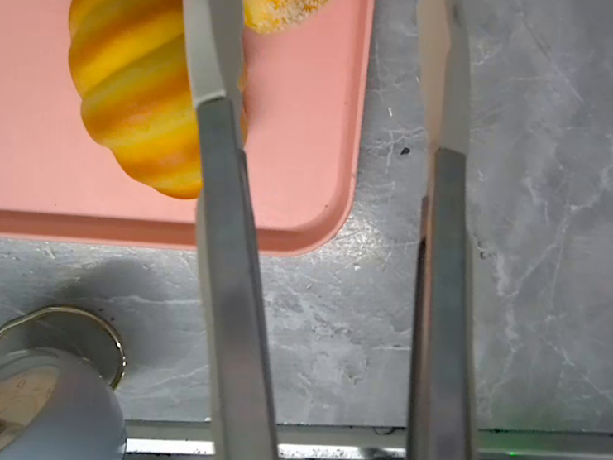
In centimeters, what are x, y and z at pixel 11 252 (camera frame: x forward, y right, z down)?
(29.3, -14.8, 1.1)

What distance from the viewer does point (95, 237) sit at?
276 millimetres

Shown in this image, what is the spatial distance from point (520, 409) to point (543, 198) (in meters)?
0.126

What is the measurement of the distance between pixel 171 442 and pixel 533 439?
0.219 metres

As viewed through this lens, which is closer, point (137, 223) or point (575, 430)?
point (137, 223)

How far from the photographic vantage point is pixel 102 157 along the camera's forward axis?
0.888 ft

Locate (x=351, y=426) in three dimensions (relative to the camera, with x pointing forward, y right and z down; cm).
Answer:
(33.8, 2.9, 11.1)

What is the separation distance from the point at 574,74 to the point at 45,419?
27.6 cm

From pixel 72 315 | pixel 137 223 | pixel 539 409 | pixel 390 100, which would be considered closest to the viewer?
pixel 390 100

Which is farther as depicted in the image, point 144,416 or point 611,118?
point 144,416

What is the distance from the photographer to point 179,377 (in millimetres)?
322

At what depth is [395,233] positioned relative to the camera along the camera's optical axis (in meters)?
0.287

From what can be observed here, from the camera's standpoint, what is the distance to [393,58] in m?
0.254

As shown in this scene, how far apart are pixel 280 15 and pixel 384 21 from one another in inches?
2.44

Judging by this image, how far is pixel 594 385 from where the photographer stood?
12.63 inches

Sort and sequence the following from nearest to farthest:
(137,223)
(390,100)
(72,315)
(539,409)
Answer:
(390,100)
(137,223)
(72,315)
(539,409)

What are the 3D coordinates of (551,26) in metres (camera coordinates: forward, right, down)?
(0.247, 0.112, -0.087)

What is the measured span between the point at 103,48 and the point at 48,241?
0.117 metres

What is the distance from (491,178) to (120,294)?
20.1cm

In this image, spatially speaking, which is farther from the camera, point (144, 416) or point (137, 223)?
point (144, 416)

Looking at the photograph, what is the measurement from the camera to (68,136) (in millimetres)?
267

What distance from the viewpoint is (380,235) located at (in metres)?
0.287

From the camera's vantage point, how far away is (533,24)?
24.7 cm
